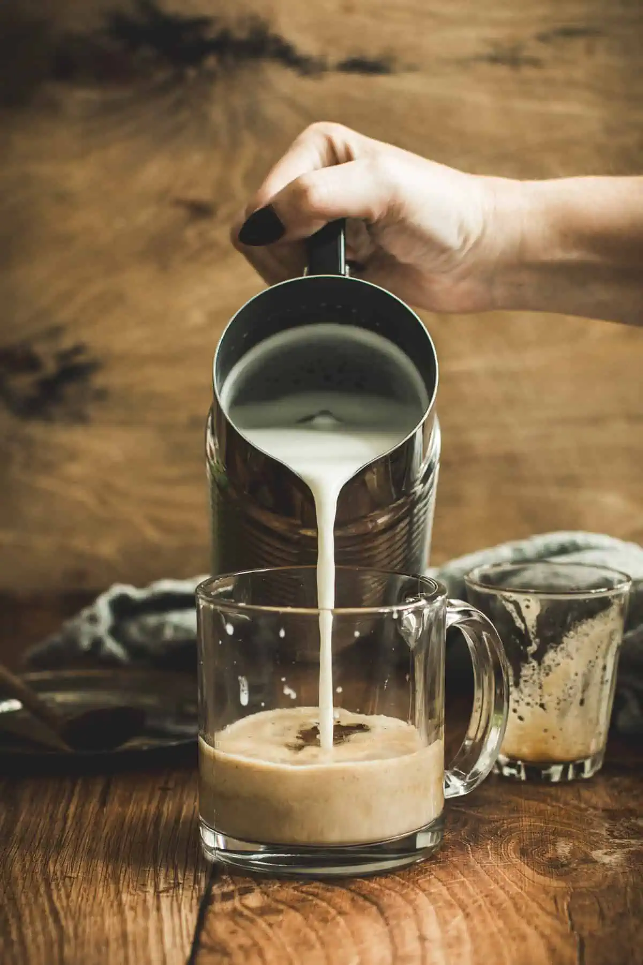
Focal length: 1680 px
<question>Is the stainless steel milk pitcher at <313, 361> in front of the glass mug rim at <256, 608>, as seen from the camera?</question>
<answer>no</answer>
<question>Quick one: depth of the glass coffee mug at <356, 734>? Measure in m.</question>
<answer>It's 0.562 m away.</answer>
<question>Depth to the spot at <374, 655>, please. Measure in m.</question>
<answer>Roughly 0.558 m.</answer>
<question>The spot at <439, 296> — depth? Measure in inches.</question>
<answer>I'd estimate 31.1 in.</answer>
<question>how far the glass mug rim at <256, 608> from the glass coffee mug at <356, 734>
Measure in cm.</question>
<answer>5.6 cm</answer>
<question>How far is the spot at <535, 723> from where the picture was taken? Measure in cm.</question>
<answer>It's roughly 64.4 cm from the lens.</answer>
